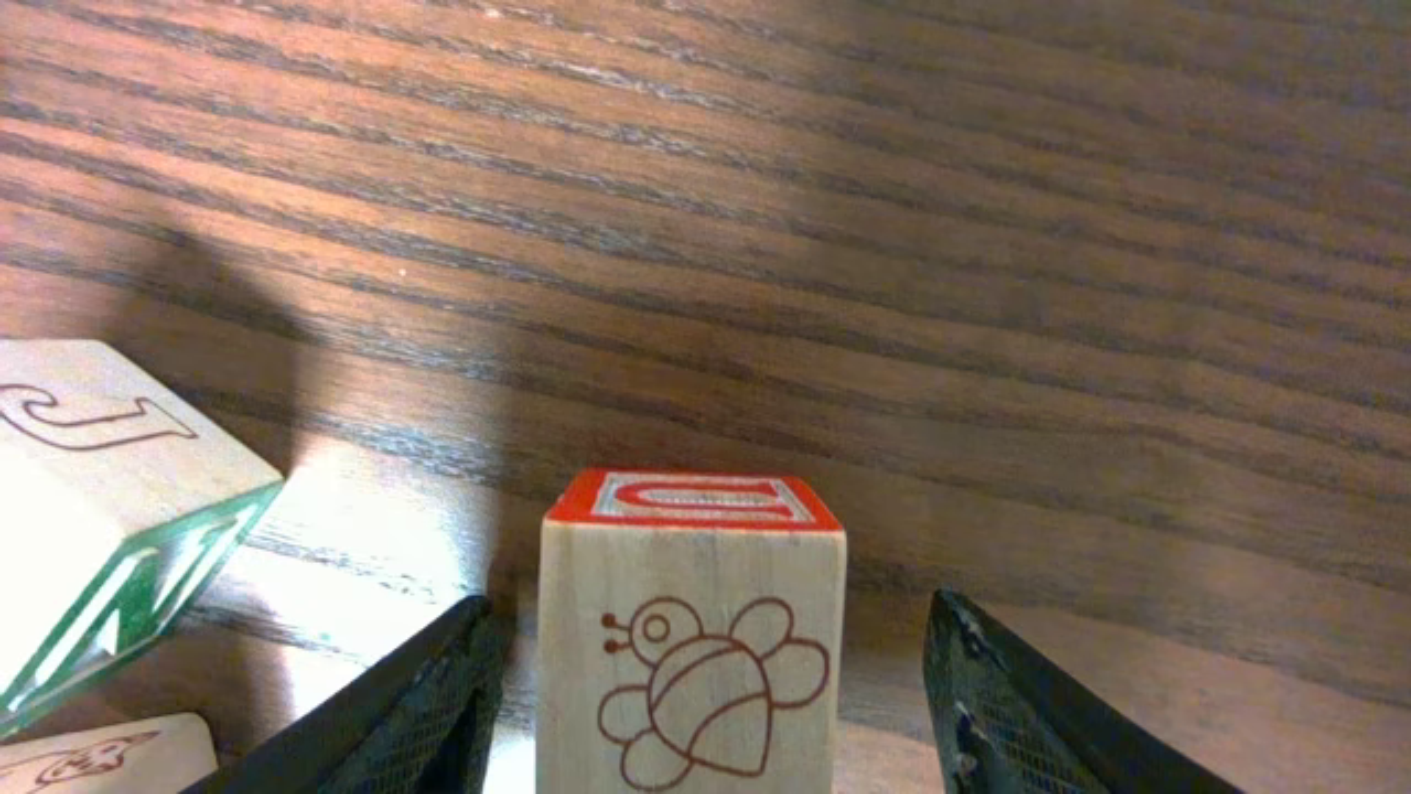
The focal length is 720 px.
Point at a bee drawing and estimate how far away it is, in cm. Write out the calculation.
Location: (691, 651)
Edge pixels: (607, 693), (821, 693)
Span in the image = 821 - 607 = 214 px
Physical span ≈ 2.1 cm
Depth = focal length × physical span / span in the image = 720 × 2.1 / 214 = 7.1 cm
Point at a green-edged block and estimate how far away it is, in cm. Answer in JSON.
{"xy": [100, 519], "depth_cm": 6.8}
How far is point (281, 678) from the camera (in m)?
0.098
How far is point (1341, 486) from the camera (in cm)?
10.3
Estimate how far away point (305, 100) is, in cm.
9.3
